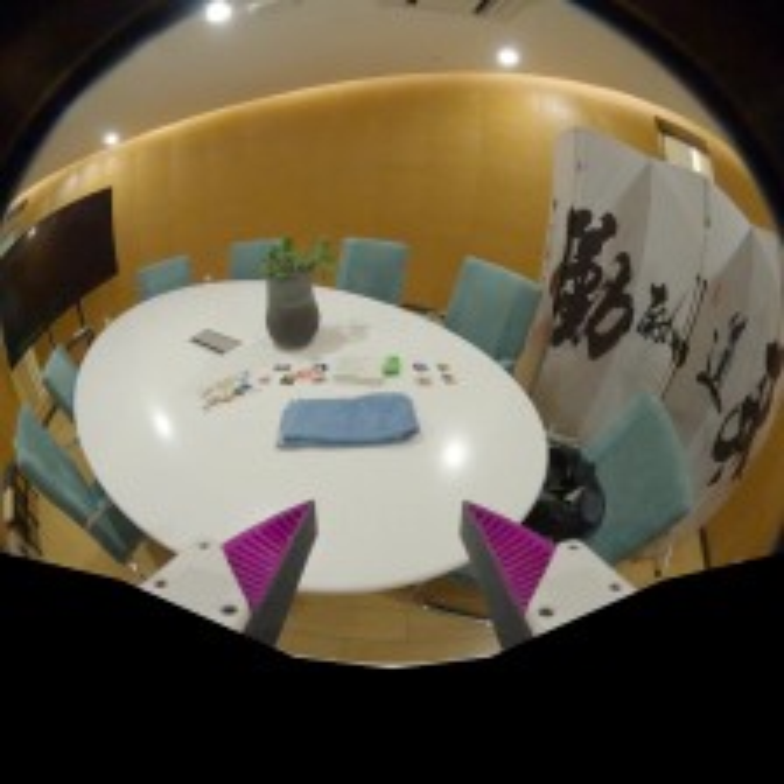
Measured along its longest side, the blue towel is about 0.354 metres.
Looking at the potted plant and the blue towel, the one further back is the potted plant.
